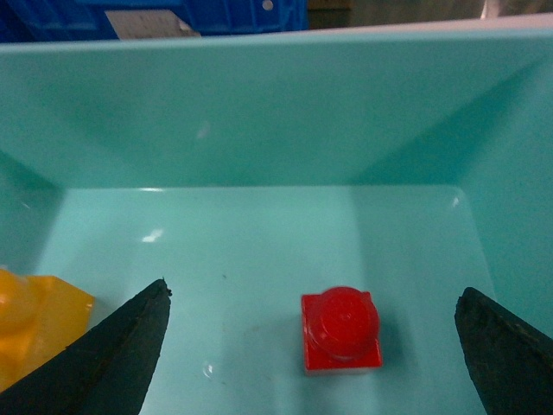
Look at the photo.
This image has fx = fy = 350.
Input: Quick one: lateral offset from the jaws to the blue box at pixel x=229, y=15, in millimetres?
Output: Best guess: 67 millimetres left.
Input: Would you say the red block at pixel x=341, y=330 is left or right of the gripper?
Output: It's right for the red block at pixel x=341, y=330.
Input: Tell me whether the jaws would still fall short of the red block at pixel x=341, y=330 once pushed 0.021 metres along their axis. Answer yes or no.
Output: no
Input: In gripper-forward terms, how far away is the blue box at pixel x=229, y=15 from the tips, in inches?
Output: Looks like 12.7 inches.
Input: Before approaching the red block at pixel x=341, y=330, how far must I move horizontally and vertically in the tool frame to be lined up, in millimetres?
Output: The gripper should go 12 millimetres right and 26 millimetres down.
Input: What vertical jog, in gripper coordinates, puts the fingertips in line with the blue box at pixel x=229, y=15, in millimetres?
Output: The up/down offset of the blue box at pixel x=229, y=15 from the tool axis, in the gripper's frame, is 71 millimetres up.
